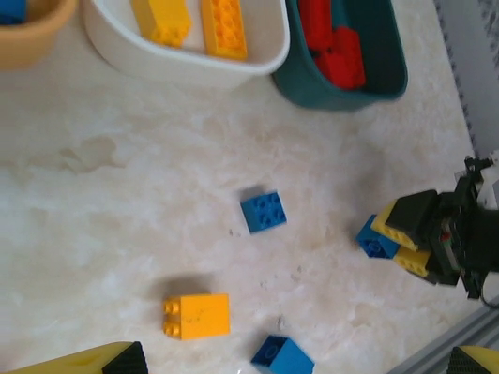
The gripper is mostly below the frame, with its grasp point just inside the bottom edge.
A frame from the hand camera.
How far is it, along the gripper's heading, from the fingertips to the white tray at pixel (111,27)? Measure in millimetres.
204 millimetres in the pointing direction.
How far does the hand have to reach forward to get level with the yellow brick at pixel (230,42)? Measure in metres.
Roughly 0.312 metres.
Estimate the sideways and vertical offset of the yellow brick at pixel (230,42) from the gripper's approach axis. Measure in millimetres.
Move 62 millimetres left and 77 millimetres up.
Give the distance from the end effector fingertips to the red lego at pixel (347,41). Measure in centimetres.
The gap is 42.9 centimetres.
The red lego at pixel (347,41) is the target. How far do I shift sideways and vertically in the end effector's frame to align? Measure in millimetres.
To center the red lego at pixel (347,41) on the tool axis, the gripper moves 59 millimetres right and 80 millimetres up.
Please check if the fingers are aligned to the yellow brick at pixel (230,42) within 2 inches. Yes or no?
no
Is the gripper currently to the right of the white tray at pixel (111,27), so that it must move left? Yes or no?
yes
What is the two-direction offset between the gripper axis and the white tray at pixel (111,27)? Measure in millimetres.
Move the gripper 123 millimetres left and 85 millimetres up.
